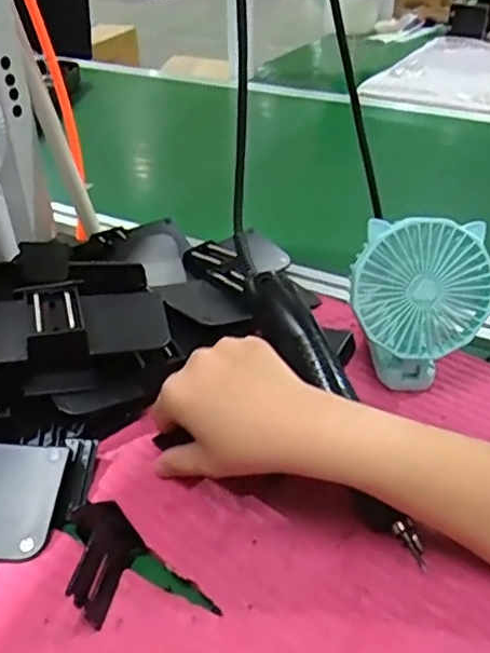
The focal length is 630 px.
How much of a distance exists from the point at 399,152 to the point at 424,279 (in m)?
0.798

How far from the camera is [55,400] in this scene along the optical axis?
436mm

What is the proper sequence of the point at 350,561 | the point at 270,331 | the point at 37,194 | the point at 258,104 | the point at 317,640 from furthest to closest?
the point at 258,104 > the point at 37,194 > the point at 270,331 > the point at 350,561 > the point at 317,640

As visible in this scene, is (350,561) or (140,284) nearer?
(350,561)

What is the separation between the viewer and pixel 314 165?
131.3 centimetres

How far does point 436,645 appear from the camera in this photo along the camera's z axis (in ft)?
1.068

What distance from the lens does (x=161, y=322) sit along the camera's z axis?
47.4 cm

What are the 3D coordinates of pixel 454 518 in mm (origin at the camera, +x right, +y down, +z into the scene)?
(114, 105, 344)

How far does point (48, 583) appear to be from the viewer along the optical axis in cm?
35.5

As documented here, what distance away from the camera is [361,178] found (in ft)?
4.047

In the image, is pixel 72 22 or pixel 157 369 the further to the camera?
pixel 72 22

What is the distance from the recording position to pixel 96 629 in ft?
1.098

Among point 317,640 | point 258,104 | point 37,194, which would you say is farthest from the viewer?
point 258,104

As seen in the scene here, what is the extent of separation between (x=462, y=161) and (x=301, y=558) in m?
0.918

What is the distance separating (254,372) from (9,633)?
193 mm

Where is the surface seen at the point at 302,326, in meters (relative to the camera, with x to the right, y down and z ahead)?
(0.040, 0.000, 0.442)

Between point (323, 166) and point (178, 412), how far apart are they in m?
1.018

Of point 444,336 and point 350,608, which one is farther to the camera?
point 444,336

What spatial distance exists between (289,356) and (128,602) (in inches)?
7.27

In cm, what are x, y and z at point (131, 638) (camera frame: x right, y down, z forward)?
(-6.1, 16.6, 33.1)

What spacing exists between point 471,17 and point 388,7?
0.243m

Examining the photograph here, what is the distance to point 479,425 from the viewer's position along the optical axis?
0.459 meters

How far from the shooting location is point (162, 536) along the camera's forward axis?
1.246ft
